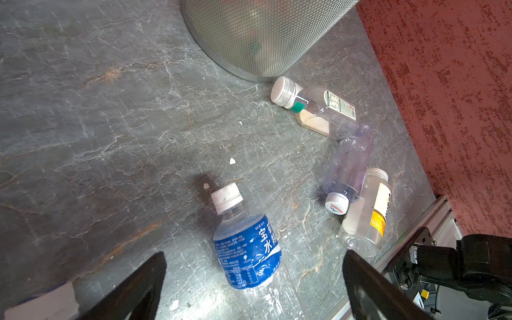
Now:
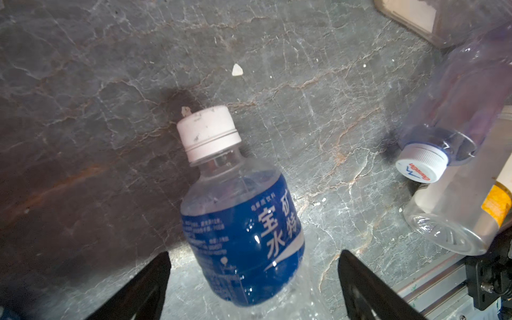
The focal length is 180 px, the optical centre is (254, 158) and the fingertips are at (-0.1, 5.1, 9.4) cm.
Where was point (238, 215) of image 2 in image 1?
[250, 232]
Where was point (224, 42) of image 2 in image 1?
[224, 147]
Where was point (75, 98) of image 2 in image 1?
[147, 184]
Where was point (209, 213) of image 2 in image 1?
[236, 233]
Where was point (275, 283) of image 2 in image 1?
[270, 268]
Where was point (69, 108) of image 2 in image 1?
[143, 190]
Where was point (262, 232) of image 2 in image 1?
[261, 240]
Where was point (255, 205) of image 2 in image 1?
[256, 227]
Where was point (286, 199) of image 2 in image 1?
[269, 226]
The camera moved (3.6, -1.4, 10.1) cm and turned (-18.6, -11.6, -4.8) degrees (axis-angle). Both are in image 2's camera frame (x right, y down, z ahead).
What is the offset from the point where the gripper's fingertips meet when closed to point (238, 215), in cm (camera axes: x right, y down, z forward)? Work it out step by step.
In image 1: (250, 232)
Lens distortion: small
With the camera's turn undone = (250, 232) rotated by (18.6, 11.6, 4.8) degrees = (283, 171)
Parallax in x = 283 − 238 = 45 px
Pixels from centre = 283 − 254 = 29 px
Depth = (focal length × move right − pixels from centre × move ahead) / parallax = (180 × 3.6 − 29 × 10.1) / 45 = (648 − 292.9) / 45 = 355.1 / 45 = 7.9 cm
Right of the camera ≈ -0.7 cm
Down from the camera ≈ 2.3 cm
From the fingertips = (right, down, depth) − fingertips = (-0.7, 2.3, 7.9) − (-0.1, 5.1, 9.4) = (-0.6, -2.8, -1.5) cm
Between the fingers? no
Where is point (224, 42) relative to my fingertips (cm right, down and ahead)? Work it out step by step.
In image 1: (224, 147)
Lens distortion: small, but non-square pixels can throw off triangulation
Estimated depth ≈ 13.4 cm
Right of the camera ≈ -2.2 cm
Down from the camera ≈ -8.1 cm
From the fingertips = (right, down, depth) − fingertips = (-2.2, -8.1, 13.4) − (-0.1, 5.1, 9.4) = (-2.1, -13.2, 4.0) cm
Between the fingers? no
